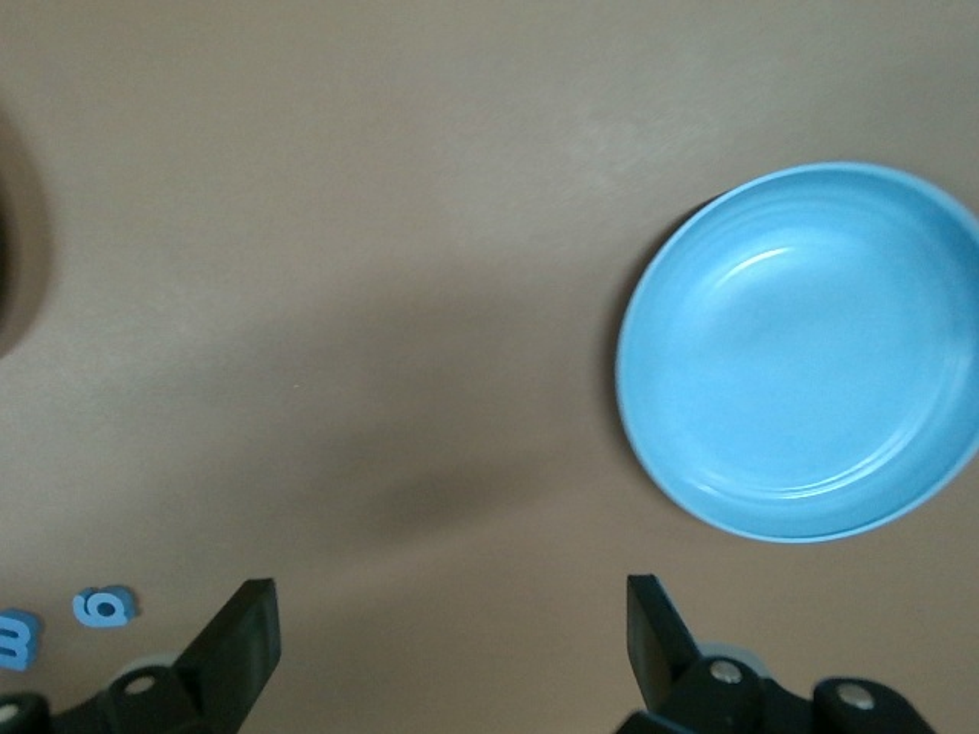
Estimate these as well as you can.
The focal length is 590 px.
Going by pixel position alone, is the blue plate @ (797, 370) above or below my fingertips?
above
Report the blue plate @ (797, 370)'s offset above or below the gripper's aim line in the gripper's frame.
up 4.0 cm
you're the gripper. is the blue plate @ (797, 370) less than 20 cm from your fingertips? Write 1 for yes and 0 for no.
0
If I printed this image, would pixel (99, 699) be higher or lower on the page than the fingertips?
lower
